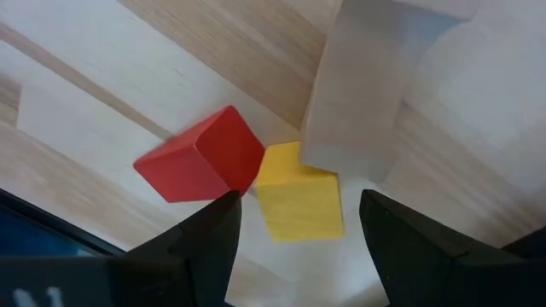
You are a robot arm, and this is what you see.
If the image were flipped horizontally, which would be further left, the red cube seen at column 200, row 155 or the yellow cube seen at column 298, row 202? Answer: The yellow cube.
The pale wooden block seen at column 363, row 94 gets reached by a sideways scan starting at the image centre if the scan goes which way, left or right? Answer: Right.
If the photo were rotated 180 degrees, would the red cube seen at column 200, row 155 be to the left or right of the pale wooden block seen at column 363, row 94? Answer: Right.
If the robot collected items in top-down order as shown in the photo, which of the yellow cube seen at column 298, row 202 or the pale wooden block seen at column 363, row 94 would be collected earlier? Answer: The pale wooden block.
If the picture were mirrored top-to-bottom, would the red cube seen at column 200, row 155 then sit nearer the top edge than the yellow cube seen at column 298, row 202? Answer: No.
